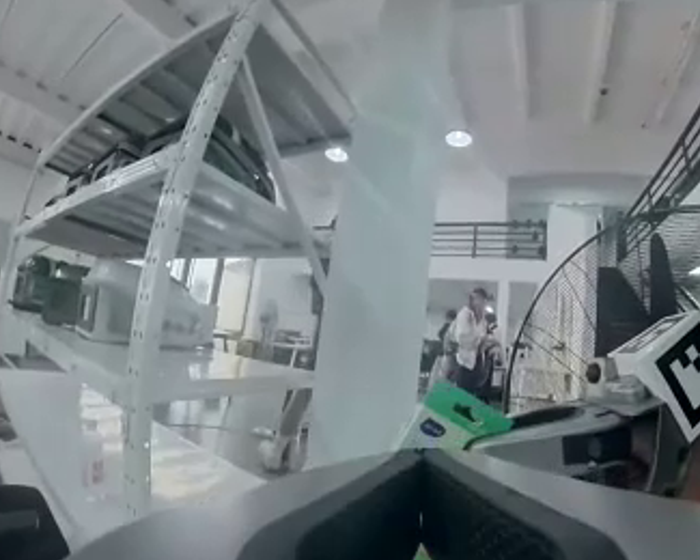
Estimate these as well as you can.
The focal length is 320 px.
- depth reading for the surface at (182, 481): 0.946 metres.
- depth at the surface at (470, 192): 5.589 metres.
- farther object (the surface at (569, 468) | the surface at (642, 533)): The surface at (569, 468).
- depth to the surface at (371, 246): 0.858 metres.
- the surface at (550, 182)/the surface at (132, 373) farther from lens: The surface at (550, 182).
- true distance the surface at (182, 481) to the surface at (371, 246): 0.978 metres.
- range the surface at (642, 533) to the surface at (569, 468): 0.158 metres.
